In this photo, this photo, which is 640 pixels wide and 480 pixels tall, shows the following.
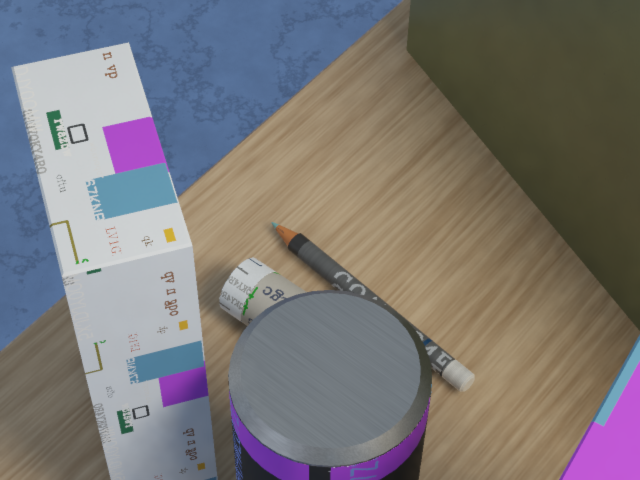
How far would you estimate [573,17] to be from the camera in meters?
0.551

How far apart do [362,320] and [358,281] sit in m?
0.147

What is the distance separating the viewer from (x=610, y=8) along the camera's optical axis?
1.723 feet

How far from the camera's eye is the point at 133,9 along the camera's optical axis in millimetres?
1654

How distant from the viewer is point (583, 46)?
553mm

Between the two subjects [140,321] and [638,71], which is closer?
[140,321]

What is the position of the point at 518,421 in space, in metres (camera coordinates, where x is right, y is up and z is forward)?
(0.082, -0.075, 0.579)

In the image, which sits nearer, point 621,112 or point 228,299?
point 621,112

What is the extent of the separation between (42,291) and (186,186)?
194mm

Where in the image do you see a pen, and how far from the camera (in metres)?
[353,284], 0.607 metres

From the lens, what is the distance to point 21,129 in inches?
60.71

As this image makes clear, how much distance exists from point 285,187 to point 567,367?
0.155 metres

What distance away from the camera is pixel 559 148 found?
604mm

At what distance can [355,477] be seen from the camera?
443 mm

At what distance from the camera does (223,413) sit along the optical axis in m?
0.579

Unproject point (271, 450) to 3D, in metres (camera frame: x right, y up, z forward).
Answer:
(-0.015, -0.066, 0.439)

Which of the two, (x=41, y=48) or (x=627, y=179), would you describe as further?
(x=41, y=48)

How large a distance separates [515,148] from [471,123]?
0.037 meters
